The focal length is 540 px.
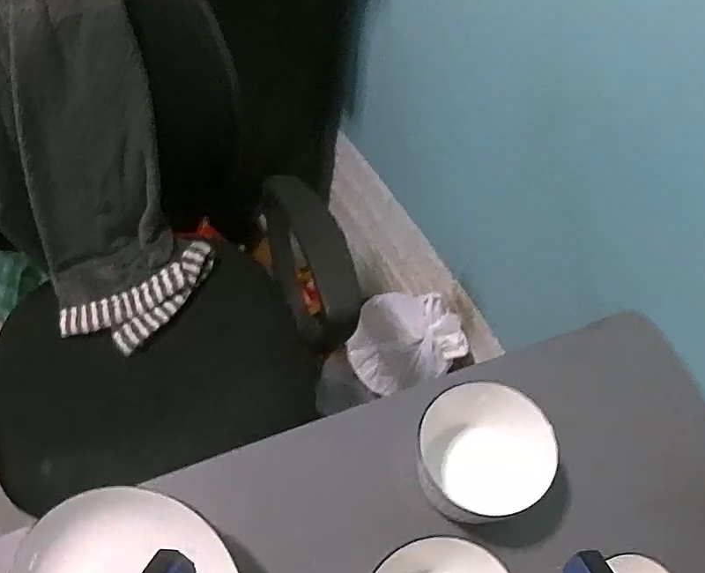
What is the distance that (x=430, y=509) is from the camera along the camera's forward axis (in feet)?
1.375

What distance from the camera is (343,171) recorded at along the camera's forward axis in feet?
3.874

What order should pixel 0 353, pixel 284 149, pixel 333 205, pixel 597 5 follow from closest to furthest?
pixel 597 5 < pixel 0 353 < pixel 284 149 < pixel 333 205

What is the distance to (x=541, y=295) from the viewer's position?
2.288ft

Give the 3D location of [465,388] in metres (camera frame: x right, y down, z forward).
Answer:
(0.086, 0.076, 0.400)

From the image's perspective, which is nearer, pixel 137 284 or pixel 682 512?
pixel 682 512

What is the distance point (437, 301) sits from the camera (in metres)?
0.897

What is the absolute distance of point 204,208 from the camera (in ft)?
2.580

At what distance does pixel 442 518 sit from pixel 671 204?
1.207 ft

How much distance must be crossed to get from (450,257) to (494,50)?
36.2 centimetres

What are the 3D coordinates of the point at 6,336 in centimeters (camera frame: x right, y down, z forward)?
(-52.5, 4.6, 70.7)

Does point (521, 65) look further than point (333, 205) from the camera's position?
No

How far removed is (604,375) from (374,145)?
0.651 m

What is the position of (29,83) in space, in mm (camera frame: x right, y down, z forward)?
(-390, -272, 553)

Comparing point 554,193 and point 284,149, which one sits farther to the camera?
point 284,149

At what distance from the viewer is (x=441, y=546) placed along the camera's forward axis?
352 mm

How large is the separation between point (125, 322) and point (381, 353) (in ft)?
1.340

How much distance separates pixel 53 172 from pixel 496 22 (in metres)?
0.586

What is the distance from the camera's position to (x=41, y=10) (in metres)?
0.521

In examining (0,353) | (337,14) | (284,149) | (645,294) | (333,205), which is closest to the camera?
(645,294)

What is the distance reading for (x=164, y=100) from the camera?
0.646m

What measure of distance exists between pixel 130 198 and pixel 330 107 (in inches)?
20.05

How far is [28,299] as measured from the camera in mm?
750
